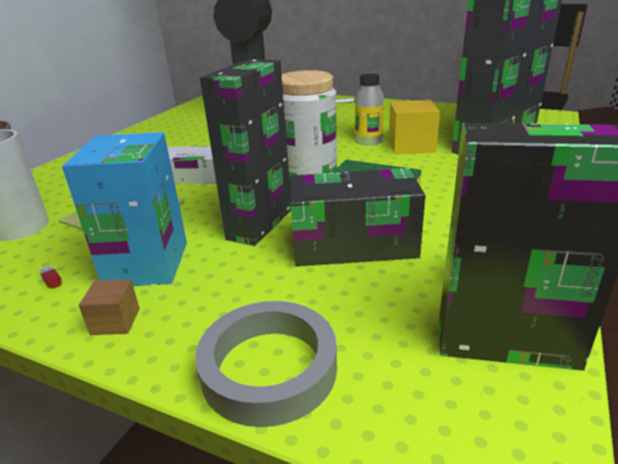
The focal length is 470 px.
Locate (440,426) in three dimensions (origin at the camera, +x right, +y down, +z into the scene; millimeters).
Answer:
(86, 127, 308)

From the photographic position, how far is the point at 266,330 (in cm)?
38.8

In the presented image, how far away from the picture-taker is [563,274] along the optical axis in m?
0.30

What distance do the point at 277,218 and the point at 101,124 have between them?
0.68 m

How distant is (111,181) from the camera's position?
0.40m

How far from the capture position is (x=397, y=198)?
43.9cm

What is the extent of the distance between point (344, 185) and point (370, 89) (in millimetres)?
311

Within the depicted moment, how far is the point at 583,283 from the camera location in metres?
0.31

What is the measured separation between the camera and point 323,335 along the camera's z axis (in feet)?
1.15

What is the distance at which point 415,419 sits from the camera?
1.029 ft

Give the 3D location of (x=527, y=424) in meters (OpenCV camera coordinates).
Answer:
(0.141, 0.125, 0.306)

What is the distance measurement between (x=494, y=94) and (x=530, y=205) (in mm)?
398

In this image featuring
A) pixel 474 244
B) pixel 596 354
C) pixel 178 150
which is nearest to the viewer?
pixel 474 244

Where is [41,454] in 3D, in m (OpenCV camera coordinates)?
(-0.591, 0.491, 1.044)

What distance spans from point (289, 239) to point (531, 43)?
1.448 ft

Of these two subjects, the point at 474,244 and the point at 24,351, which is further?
the point at 24,351

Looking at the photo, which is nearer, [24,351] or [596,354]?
[596,354]

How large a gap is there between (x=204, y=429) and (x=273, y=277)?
0.17 metres

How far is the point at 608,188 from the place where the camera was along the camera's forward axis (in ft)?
0.89

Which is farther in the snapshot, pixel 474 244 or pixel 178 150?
pixel 178 150

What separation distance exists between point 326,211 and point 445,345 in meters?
0.16

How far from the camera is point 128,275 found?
44.9 centimetres

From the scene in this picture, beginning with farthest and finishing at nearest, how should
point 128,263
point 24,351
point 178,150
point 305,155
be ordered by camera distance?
point 178,150 → point 305,155 → point 128,263 → point 24,351
